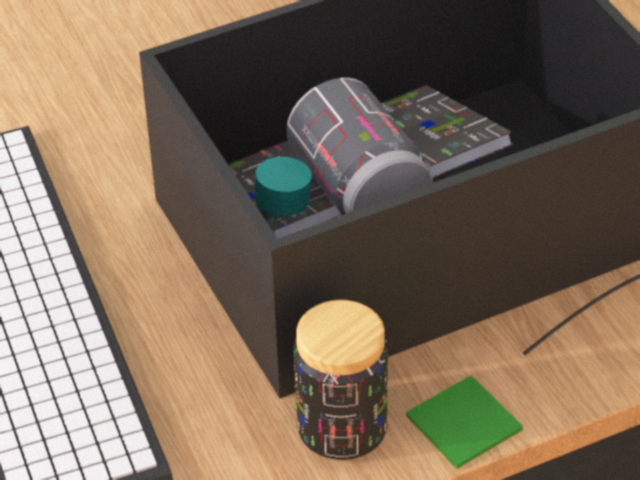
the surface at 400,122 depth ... 165 cm
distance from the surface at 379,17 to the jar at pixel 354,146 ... 21 cm
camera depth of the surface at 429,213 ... 148 cm
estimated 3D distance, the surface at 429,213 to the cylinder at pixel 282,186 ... 12 cm
